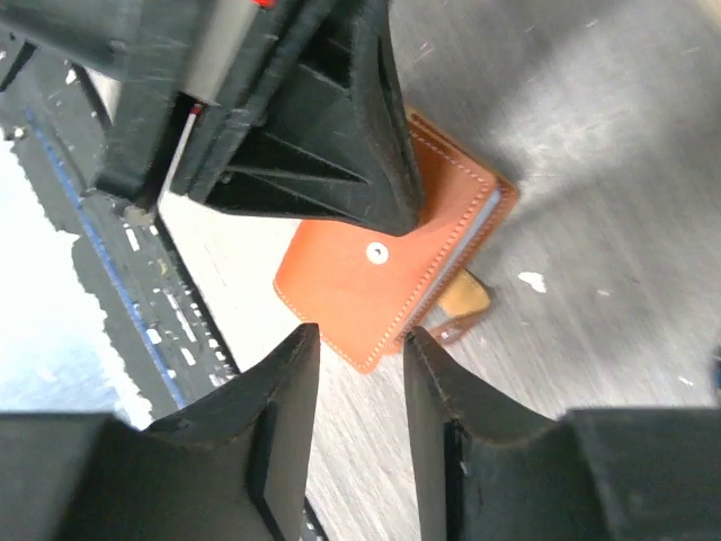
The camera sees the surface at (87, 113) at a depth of 319 millimetres.
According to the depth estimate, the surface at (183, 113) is 116 millimetres from the camera.
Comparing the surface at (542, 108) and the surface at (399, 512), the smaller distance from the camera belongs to the surface at (542, 108).
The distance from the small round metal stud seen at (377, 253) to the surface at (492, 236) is 49 millimetres.
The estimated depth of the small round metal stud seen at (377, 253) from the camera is 201 millimetres.
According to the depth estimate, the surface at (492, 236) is 205 millimetres from the camera.
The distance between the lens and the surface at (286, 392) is 95 millimetres.
